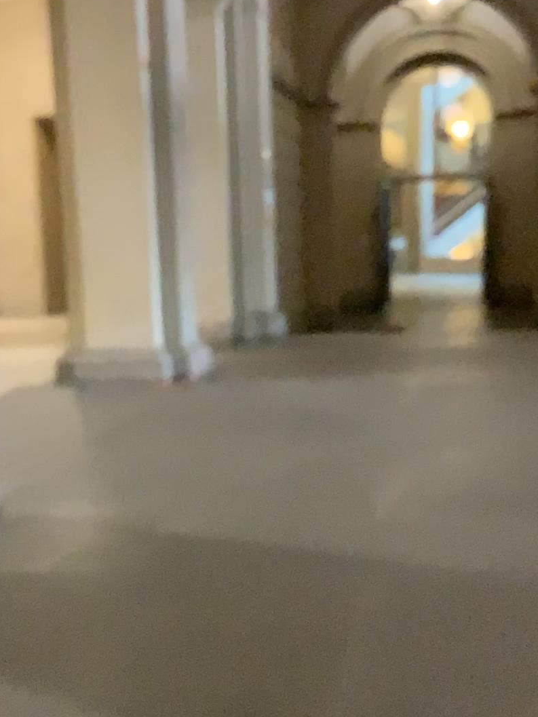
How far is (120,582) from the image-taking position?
355 centimetres

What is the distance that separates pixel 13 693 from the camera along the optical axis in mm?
2718

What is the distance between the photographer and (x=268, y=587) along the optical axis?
346cm

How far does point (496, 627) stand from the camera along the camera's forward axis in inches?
122

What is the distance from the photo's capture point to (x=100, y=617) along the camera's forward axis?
323 centimetres

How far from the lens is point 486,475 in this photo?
481 centimetres

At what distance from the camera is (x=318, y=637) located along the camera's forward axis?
304 centimetres
